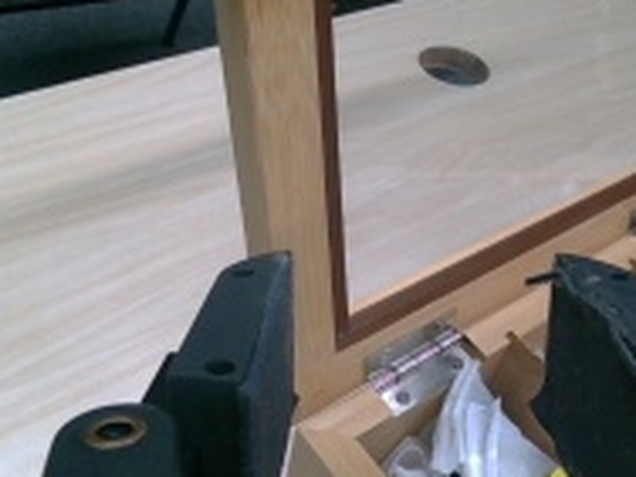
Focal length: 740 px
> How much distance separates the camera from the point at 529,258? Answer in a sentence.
From where the picture was taken, the point at 529,258 is about 25.0 centimeters away.
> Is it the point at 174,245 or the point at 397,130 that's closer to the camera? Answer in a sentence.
When the point at 174,245 and the point at 397,130 are compared by distance to the camera, the closer is the point at 397,130.
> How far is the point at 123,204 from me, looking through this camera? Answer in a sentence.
The distance between the lens and the point at 123,204 is 36.8 centimeters.
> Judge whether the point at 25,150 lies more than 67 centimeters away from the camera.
no
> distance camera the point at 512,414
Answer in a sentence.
In this image, the depth of the point at 512,414 is roughly 23.9 centimeters.
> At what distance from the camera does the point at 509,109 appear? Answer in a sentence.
The camera is separated from the point at 509,109 by 22.8 centimeters.
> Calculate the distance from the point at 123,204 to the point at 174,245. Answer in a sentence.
Measured point to point, the point at 123,204 and the point at 174,245 are 3.7 centimeters apart.
